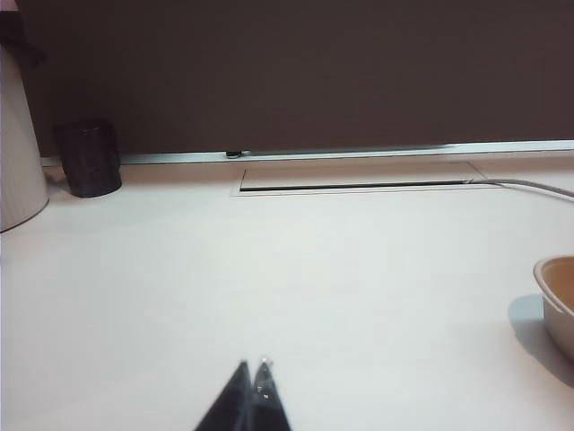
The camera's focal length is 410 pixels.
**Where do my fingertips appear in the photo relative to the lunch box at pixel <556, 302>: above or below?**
below

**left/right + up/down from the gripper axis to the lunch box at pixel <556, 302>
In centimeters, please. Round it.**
right by 19 and down by 11

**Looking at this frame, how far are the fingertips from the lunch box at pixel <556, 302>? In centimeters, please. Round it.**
27

